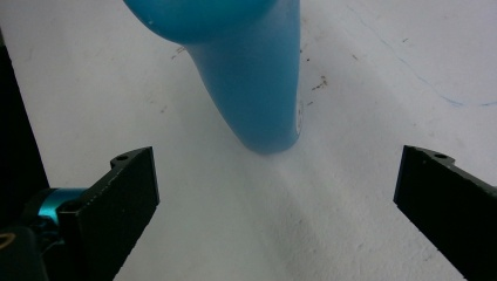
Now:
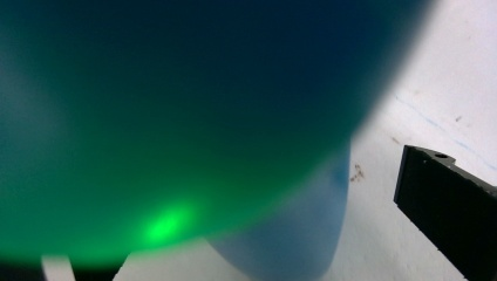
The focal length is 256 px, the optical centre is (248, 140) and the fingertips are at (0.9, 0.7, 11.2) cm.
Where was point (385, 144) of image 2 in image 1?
[345, 59]
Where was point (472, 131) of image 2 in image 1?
[413, 50]
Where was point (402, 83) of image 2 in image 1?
[366, 7]
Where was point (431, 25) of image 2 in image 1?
out of view
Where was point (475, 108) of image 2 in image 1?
[420, 31]
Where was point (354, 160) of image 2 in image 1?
[321, 72]
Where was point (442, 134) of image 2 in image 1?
[390, 52]
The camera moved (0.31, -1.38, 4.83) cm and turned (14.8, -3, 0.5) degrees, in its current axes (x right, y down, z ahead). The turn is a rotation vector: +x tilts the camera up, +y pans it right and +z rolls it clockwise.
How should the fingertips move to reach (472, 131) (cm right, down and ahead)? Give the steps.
In image 1: (413, 50)
Lens distortion: small
With the camera's turn undone = (413, 50) rotated by (-14.8, 3, -0.5) degrees = (422, 116)
Disparity in x = 422 - 472 = -50 px
Pixels from centre = 422 - 248 = 174 px
Depth = (focal length * move right - pixels from centre * move ahead) / disparity = (256 * 0.31 - 174 * 4.83) / (-50) = (79.36 - 840.42) / (-50) = -761.06 / (-50) = 15.2 cm
Right of the camera ~ 13.5 cm
Down from the camera ~ -0.5 cm
From the fingertips = (right, down, depth) - fingertips = (13.5, -0.5, 15.2) - (0.9, 0.7, 11.2) = (12.6, -1.2, 4.0) cm
Between the fingers? no
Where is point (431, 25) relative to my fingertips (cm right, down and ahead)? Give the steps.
In image 1: out of view, so can't triangulate
Depth by eye ~ 19.5 cm
Right of the camera ~ 14.2 cm
Down from the camera ~ -8.9 cm
From the fingertips = (right, down, depth) - fingertips = (14.2, -8.9, 19.5) - (0.9, 0.7, 11.2) = (13.3, -9.6, 8.3) cm
Between the fingers? no
